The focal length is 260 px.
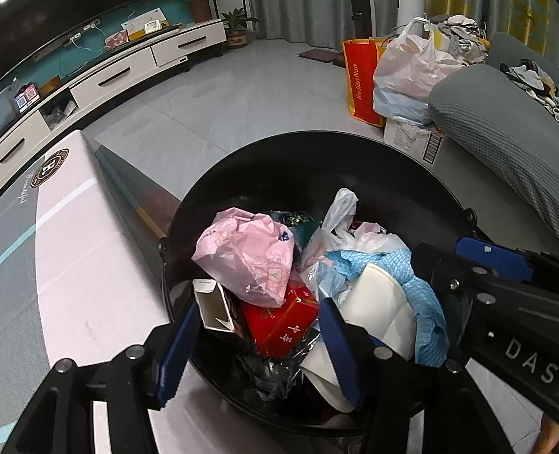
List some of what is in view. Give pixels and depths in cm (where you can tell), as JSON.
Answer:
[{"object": "crumpled pink plastic bag", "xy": [248, 255], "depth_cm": 15.5}, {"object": "red cardboard box", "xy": [283, 319], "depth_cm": 16.5}, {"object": "small open white carton", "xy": [212, 307], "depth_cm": 17.0}, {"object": "quilted blue cloth", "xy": [423, 301], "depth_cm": 14.7}, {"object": "pastel striped cloth", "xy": [19, 255]}]

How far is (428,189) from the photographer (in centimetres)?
19.0

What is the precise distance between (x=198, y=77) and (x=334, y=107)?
99.3cm

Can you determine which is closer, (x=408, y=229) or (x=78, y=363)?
(x=78, y=363)

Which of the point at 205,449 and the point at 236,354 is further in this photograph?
the point at 236,354

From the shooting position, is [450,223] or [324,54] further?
[324,54]

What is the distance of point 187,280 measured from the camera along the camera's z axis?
0.169 m

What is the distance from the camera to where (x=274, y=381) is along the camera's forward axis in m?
0.167

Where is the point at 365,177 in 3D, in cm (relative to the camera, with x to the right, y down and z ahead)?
(8.4, -4.9, 23.7)

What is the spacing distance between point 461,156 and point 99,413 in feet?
2.273

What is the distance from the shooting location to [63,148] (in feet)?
0.937

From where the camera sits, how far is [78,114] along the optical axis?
115.0 centimetres

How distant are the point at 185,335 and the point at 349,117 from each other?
1109 millimetres

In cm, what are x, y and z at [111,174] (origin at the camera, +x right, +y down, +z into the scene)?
(-31.6, -10.4, 40.2)

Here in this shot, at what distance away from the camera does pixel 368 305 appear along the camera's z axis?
6.09 inches

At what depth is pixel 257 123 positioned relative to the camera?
1.014m

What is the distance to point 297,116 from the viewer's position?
1.029 metres

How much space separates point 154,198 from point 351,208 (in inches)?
16.90
